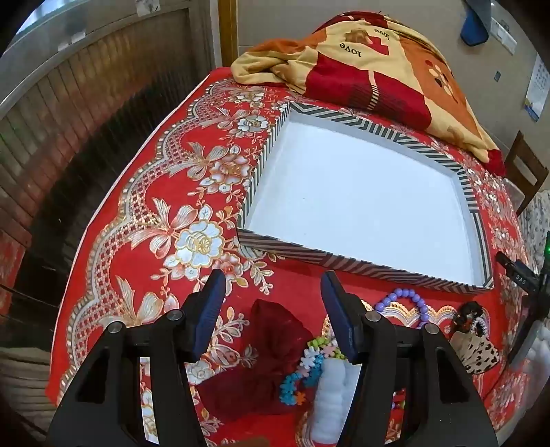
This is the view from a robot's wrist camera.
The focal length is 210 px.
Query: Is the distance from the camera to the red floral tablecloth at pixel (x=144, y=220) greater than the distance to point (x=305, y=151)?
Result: no
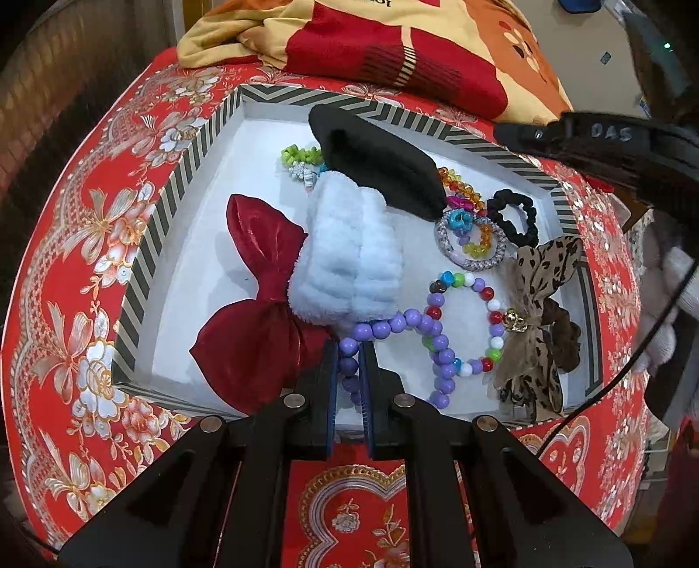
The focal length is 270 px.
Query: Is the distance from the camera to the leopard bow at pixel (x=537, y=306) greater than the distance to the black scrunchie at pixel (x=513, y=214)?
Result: no
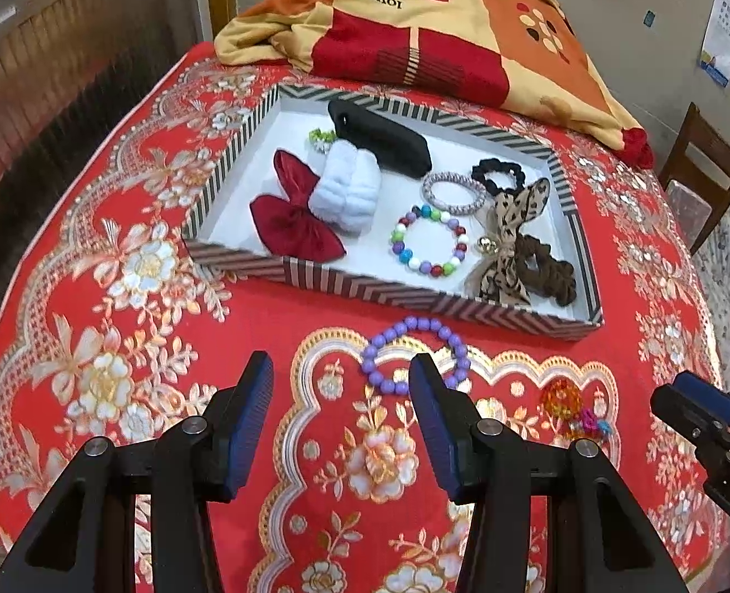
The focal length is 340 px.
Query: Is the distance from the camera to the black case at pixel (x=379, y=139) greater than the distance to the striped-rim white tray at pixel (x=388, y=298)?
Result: yes
